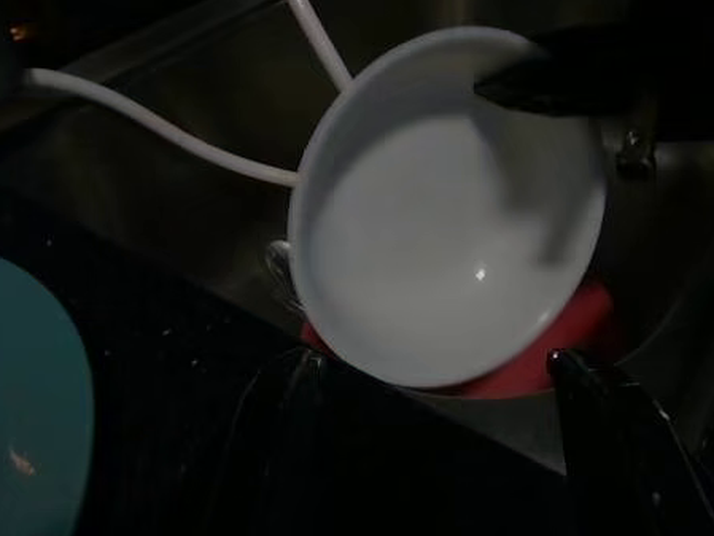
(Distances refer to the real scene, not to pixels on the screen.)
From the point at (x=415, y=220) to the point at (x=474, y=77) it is 5.9 centimetres.
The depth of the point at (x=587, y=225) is 26.1 centimetres.
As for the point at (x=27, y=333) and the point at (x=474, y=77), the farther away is the point at (x=474, y=77).
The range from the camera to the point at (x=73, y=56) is 42.3 centimetres.
